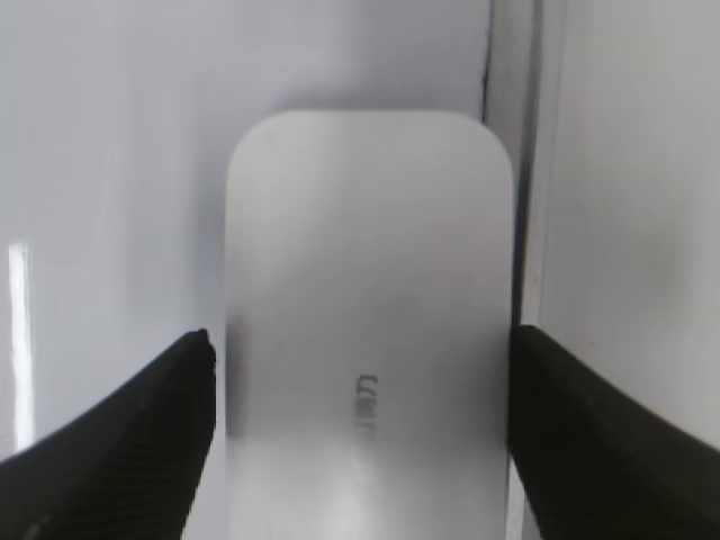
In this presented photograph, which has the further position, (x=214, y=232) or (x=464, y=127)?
(x=214, y=232)

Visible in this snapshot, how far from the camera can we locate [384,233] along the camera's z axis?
114 mm

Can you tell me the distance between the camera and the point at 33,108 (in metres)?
0.150

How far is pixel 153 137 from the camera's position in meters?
0.149

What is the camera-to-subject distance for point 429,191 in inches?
4.45

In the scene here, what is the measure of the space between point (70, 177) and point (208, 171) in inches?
1.50

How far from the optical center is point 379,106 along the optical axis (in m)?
0.144

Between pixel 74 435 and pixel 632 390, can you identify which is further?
pixel 632 390

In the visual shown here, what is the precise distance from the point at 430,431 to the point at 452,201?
0.158 feet

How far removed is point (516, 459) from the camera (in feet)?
0.372

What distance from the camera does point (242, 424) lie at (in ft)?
0.387

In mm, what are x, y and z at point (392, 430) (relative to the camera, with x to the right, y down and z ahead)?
(6, 38, 116)

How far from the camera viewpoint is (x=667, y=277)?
0.494 feet

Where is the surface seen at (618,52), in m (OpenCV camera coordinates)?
(0.067, -0.051, 0.145)

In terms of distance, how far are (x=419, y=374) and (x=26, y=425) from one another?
0.119m

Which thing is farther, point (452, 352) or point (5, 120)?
point (5, 120)

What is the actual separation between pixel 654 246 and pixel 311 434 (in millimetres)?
103

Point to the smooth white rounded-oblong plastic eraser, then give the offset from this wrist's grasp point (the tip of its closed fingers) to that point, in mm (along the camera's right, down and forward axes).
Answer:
[370,339], offset (3, -7, -7)
